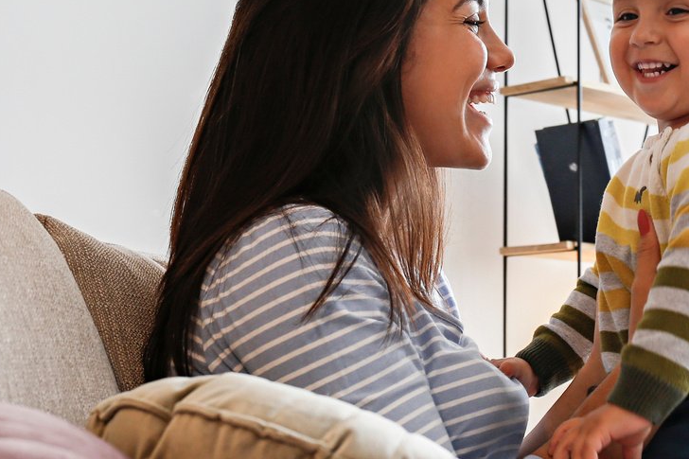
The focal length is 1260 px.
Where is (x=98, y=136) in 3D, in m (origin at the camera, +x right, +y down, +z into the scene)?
(-0.41, -0.16, 2.20)

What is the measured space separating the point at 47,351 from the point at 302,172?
1.05 feet

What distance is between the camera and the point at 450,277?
277 cm

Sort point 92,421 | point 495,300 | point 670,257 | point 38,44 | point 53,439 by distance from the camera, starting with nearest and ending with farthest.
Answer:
point 53,439, point 92,421, point 670,257, point 38,44, point 495,300

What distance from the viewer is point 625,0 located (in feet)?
4.90

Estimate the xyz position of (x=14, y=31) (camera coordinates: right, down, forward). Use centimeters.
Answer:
(-52, -31, 208)

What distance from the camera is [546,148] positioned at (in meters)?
2.81

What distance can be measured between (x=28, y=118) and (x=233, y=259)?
3.39ft

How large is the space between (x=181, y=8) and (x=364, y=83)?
3.66 ft

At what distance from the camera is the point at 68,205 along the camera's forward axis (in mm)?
2141

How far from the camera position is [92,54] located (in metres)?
2.19

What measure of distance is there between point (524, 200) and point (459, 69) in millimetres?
1668

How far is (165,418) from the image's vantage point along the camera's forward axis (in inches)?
32.9

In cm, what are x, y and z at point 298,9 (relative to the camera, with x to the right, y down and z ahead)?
(-5, -23, 131)

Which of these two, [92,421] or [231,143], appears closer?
[92,421]

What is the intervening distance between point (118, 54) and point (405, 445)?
158cm

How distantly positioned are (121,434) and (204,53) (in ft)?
5.28

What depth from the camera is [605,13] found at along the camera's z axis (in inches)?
121

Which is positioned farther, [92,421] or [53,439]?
[92,421]

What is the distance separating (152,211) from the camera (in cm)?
229

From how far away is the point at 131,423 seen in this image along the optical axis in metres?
0.85

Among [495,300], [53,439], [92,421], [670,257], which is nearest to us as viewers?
[53,439]

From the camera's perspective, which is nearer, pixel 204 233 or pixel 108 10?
pixel 204 233
